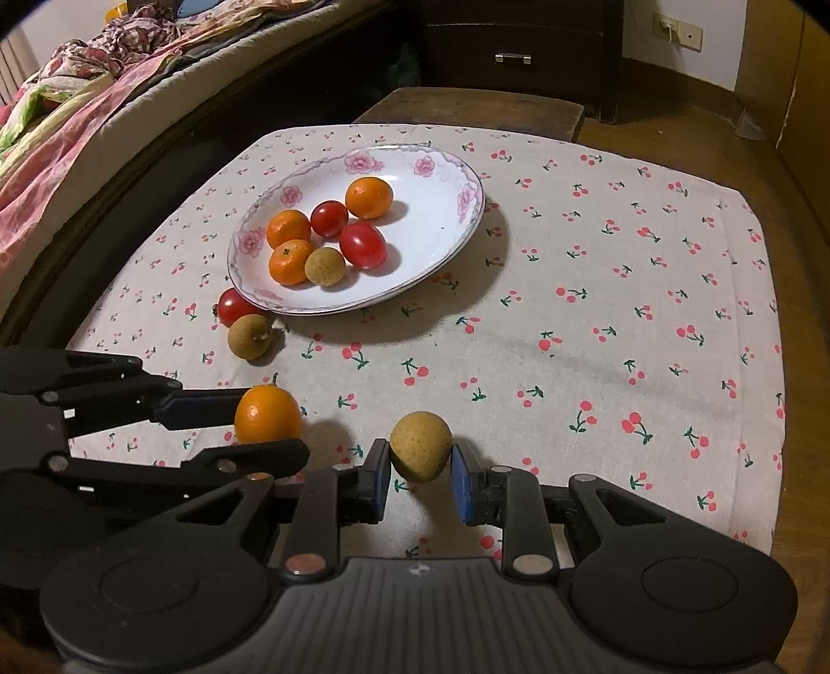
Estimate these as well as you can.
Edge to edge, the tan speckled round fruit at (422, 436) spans 0.02 m.
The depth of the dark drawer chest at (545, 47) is 0.69 m.
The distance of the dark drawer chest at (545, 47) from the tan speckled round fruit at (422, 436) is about 1.02 m.
